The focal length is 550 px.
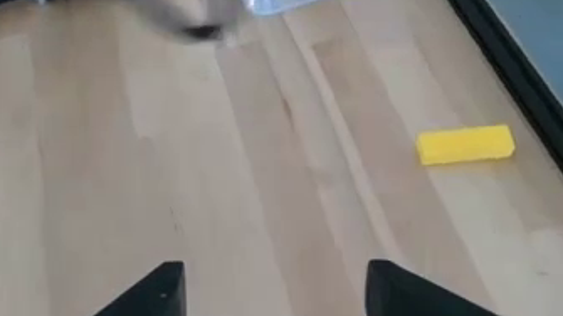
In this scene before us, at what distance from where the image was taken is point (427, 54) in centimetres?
54.5

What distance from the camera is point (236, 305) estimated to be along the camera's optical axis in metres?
0.412

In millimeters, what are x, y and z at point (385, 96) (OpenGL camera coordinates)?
(94, 56, -519)

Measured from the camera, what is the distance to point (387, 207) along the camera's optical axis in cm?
45.5

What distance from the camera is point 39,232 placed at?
452 millimetres

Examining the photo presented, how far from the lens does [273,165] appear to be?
48.2 centimetres

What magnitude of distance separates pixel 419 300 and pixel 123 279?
0.381m

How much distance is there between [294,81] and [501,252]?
0.238 metres

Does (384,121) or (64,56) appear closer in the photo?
(384,121)

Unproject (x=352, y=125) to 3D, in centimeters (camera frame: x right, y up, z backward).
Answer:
(6.2, 2.9, -50.2)

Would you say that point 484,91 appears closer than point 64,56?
Yes

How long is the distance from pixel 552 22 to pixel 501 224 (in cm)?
139.8

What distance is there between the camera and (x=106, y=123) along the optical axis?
51.6 centimetres

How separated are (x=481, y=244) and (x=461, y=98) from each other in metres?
0.144

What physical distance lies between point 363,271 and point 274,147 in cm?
13.8

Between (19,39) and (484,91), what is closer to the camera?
(484,91)

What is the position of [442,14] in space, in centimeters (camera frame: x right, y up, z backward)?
(15.9, 14.2, -57.3)

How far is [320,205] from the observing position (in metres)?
0.458

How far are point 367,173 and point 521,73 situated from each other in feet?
0.551

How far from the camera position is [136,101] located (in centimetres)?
52.9

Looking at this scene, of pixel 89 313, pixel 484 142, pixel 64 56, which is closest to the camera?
pixel 89 313

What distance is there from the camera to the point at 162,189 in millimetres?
472

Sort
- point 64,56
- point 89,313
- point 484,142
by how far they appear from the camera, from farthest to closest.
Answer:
point 64,56, point 484,142, point 89,313
